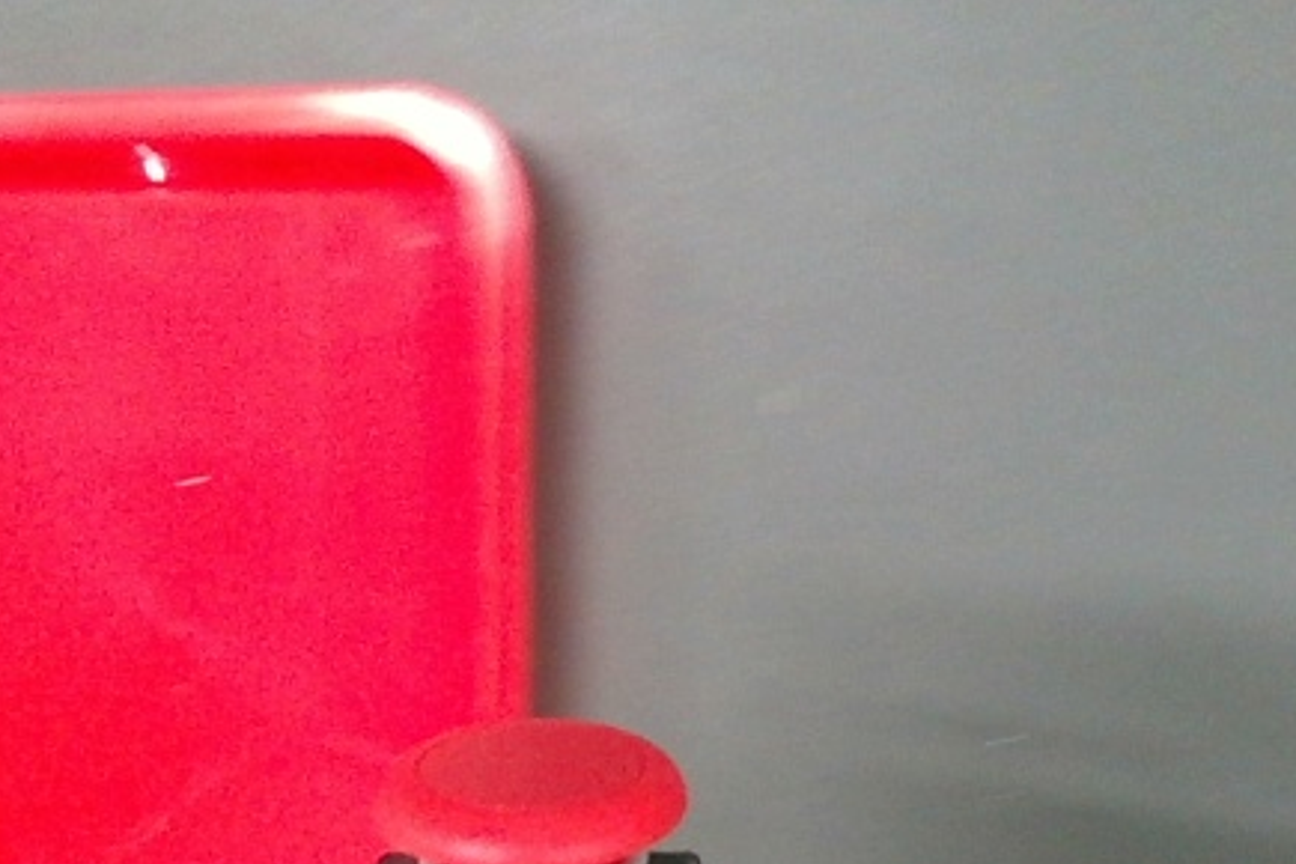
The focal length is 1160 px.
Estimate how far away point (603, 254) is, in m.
0.332
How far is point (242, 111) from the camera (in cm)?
33.0
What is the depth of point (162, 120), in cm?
33.9
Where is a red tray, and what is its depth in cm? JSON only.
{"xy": [144, 385], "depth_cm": 37.6}
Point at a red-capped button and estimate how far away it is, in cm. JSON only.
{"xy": [528, 811], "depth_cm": 13.9}
